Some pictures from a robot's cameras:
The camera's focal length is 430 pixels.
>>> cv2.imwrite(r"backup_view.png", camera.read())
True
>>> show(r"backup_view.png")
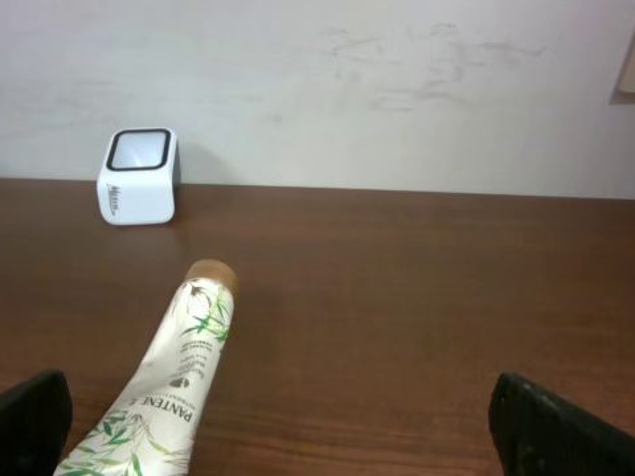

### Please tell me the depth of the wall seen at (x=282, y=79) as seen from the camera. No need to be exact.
55 centimeters

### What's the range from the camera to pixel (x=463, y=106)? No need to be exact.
56 centimeters

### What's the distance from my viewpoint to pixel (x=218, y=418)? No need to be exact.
28 centimeters

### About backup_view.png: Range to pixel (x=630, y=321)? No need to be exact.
39 centimeters

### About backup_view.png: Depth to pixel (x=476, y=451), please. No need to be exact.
27 centimeters

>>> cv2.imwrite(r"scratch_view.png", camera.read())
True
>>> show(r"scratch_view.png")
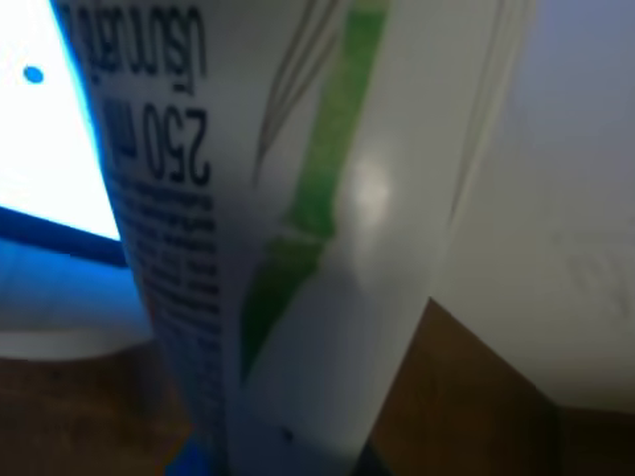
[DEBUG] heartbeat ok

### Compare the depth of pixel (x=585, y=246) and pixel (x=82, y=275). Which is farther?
pixel (x=585, y=246)

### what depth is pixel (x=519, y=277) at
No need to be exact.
32 centimeters

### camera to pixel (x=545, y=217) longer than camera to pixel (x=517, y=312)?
no

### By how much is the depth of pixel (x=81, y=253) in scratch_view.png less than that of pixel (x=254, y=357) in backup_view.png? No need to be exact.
18 centimeters

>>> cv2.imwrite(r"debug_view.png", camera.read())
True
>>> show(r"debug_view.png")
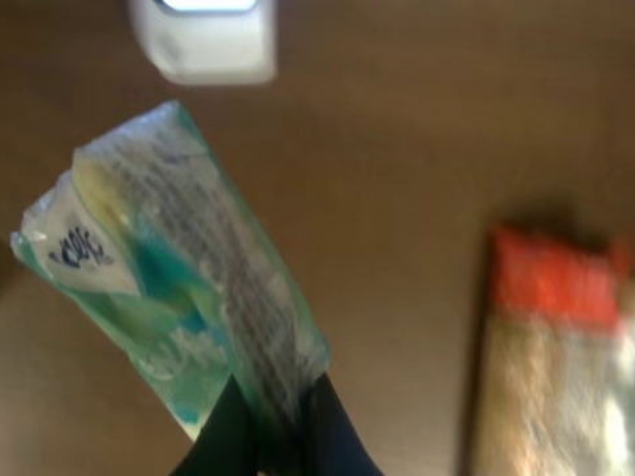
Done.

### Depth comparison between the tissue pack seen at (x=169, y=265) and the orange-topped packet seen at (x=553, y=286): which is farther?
the orange-topped packet

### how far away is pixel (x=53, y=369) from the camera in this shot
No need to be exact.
32 centimeters

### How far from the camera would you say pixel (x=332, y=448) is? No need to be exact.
6 centimeters

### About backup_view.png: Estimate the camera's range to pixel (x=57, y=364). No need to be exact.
31 centimeters

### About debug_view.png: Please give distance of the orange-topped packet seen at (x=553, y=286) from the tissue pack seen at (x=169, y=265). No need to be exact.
30 centimeters

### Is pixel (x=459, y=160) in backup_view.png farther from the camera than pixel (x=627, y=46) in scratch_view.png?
yes

